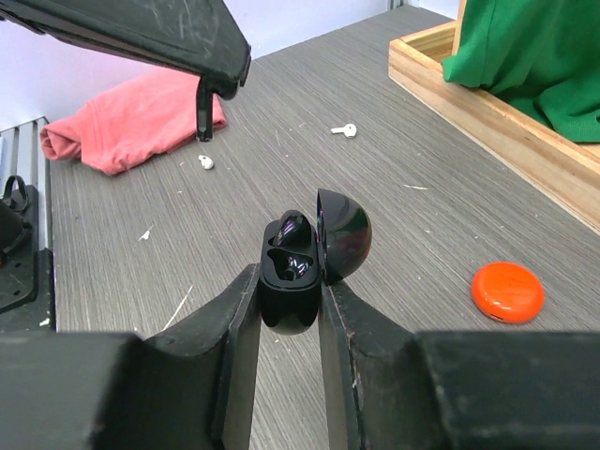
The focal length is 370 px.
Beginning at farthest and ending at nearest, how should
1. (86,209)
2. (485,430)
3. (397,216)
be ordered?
(86,209) → (397,216) → (485,430)

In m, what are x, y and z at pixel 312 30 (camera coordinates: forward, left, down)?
(0.728, -0.035, -0.396)

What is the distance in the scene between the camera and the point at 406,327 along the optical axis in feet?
0.937

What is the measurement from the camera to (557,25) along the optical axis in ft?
1.095

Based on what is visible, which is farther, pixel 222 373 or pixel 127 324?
pixel 127 324

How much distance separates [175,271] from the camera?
14.04 inches

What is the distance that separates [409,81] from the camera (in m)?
0.497

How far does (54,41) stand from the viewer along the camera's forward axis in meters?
0.567

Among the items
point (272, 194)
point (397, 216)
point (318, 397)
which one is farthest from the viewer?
point (272, 194)

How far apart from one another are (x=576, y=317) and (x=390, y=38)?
53.6 centimetres

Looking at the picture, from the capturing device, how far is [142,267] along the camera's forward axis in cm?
36.5

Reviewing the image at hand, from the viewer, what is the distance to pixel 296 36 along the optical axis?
2.366 feet

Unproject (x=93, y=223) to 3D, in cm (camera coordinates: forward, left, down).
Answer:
(42.2, 23.3, -0.6)

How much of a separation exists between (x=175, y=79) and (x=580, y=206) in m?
0.533

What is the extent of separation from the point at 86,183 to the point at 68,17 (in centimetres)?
42.5

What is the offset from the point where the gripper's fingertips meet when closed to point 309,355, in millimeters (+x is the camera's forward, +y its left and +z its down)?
(132, -14, 79)

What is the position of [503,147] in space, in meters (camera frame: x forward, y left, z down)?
(0.381, -0.218, -0.085)

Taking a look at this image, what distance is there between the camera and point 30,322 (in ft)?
1.115

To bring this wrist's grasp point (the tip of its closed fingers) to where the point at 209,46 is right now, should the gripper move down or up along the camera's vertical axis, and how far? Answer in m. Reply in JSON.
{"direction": "up", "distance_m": 0.077}

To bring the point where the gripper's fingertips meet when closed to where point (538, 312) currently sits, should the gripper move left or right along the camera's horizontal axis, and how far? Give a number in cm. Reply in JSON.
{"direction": "right", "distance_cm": 17.9}

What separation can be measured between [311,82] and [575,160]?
372 mm

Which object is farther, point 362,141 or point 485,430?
point 362,141

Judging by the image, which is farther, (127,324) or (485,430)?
(127,324)

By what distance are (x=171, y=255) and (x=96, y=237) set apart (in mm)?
103

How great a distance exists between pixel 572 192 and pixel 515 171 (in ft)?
0.206

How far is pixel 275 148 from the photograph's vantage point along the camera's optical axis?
18.37 inches

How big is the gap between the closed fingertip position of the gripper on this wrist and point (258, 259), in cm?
20.5
